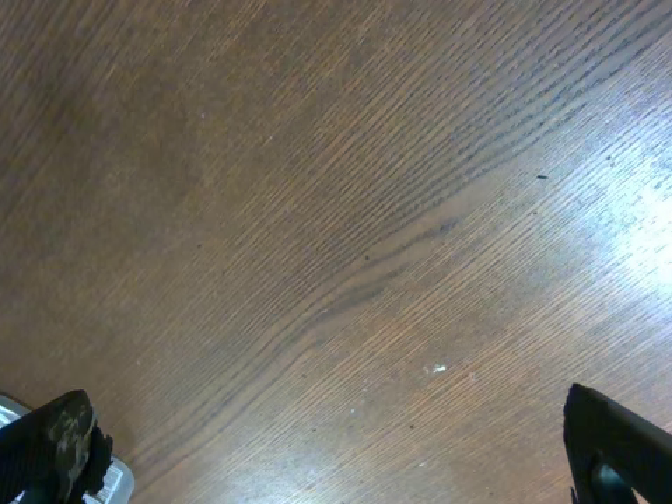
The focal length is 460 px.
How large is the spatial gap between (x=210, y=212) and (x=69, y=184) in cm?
7.4

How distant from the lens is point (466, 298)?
0.804 ft

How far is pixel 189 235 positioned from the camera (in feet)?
0.765

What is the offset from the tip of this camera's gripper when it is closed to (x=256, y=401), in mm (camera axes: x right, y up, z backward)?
(-43, -55, -176)

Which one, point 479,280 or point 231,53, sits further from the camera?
point 479,280

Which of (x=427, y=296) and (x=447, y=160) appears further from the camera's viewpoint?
(x=427, y=296)

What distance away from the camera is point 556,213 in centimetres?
22.8

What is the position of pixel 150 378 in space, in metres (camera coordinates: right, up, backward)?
(-0.111, -0.076, -0.266)

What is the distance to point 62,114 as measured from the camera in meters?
0.211

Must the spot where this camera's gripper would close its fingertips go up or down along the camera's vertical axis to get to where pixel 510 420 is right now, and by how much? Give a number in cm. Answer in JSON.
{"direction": "down", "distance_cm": 6.6}

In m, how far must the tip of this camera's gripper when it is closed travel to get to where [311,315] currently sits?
0.155

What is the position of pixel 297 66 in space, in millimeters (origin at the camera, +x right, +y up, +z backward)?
(-18, 84, -204)

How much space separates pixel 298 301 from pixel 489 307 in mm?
102

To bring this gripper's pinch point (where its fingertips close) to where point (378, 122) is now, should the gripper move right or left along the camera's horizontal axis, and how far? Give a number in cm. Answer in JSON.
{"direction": "right", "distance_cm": 2.5}

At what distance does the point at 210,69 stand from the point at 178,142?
0.124ft

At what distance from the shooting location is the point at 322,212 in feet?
0.749

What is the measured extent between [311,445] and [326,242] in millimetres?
135

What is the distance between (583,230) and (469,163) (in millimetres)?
68

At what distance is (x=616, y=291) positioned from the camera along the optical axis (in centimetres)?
24.3

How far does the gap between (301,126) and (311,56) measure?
0.102ft

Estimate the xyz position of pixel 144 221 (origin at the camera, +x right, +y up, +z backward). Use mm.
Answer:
(-99, 16, -230)

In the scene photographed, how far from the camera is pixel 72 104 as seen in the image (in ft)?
0.687

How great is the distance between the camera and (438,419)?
0.274 meters

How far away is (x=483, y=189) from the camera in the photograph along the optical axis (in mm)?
224

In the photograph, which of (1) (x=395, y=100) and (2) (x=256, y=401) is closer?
(1) (x=395, y=100)
